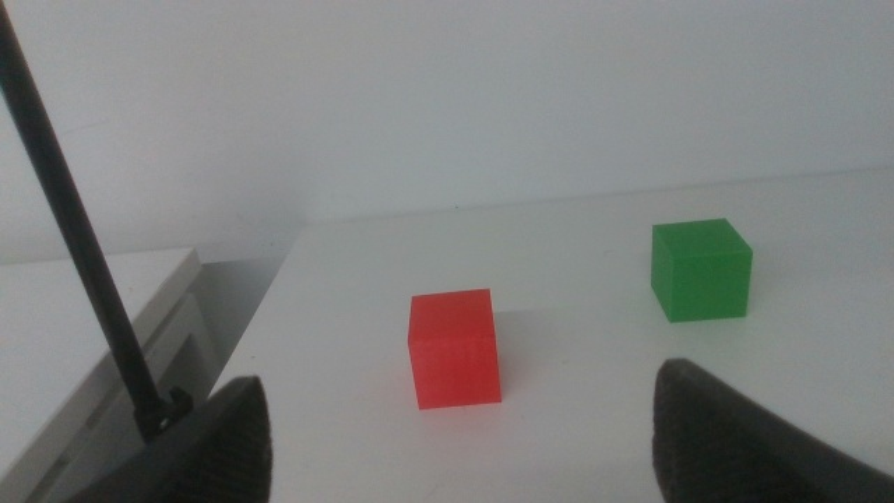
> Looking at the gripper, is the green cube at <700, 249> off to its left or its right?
right
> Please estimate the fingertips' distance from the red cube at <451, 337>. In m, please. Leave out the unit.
0.244
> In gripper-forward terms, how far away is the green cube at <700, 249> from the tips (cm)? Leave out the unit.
29.2
